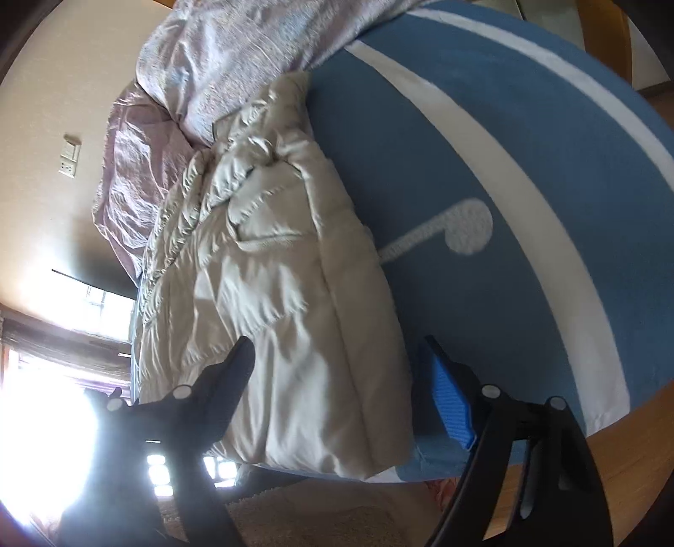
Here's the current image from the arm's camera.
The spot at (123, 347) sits 226.9 centimetres from the camera.
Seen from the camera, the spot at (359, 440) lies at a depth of 9.7 centimetres.
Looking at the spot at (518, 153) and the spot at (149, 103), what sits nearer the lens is the spot at (518, 153).
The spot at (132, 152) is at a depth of 43.6 centimetres.
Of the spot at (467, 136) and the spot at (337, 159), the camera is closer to the spot at (467, 136).
